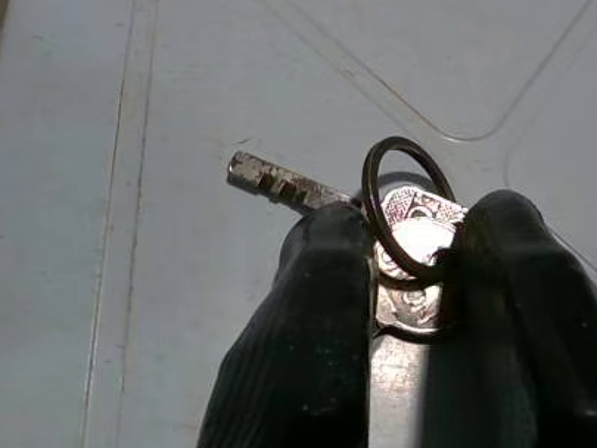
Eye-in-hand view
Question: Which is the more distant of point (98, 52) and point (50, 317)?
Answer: Point (98, 52) is further away.

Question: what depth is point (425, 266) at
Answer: Its depth is about 4.3 inches.

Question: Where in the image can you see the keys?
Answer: (398, 243)

